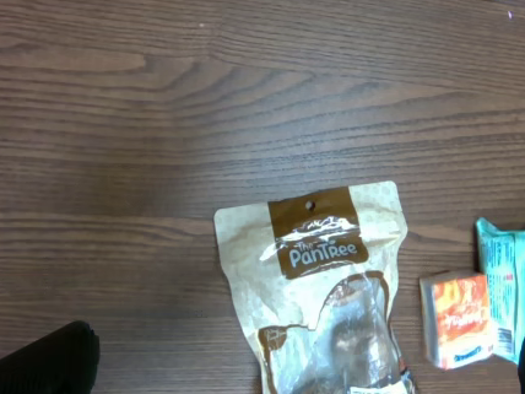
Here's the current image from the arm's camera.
Prompt: In a mirrored, selfie-style preview of this shot, which way from the beige PanTree pouch is the packet near <460, 332>: right or left?
Response: Left.

Prompt: To bring the packet near <460, 332> toward the beige PanTree pouch, should the gripper drag it rightward in the image?
Response: No.

